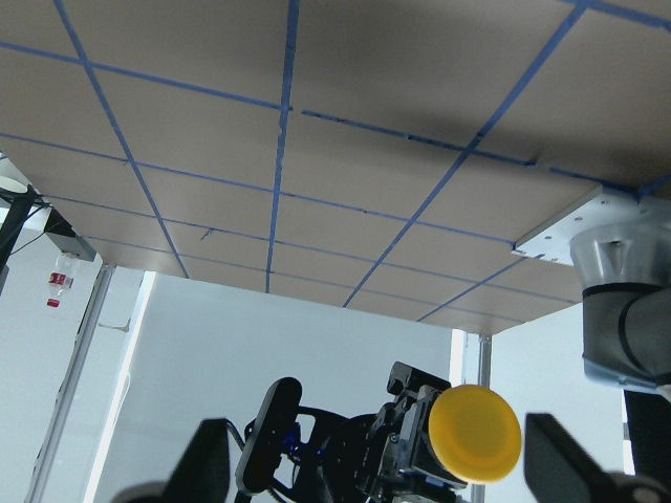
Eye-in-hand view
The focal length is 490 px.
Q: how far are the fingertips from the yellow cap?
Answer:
4.5 inches away.
